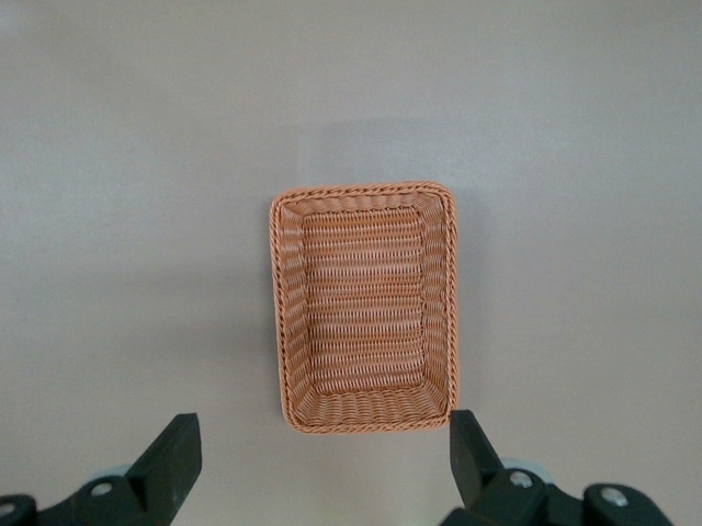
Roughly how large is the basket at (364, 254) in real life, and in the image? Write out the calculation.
Real span ≈ 33.4 cm
Opposite edges: (360, 185), (373, 431)
Span in the image = √((373 − 360)² + (431 − 185)²) = 246 px
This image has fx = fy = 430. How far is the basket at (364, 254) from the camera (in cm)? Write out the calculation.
Depth = focal length × real span / span in the image = 430 × 33.4 / 246 = 58.4 cm
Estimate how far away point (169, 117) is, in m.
0.593
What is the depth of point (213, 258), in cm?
61.9
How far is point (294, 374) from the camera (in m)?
0.599
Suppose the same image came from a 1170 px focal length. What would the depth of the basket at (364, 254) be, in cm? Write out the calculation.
Depth = focal length × real span / span in the image = 1170 × 33.4 / 246 = 158.9 cm
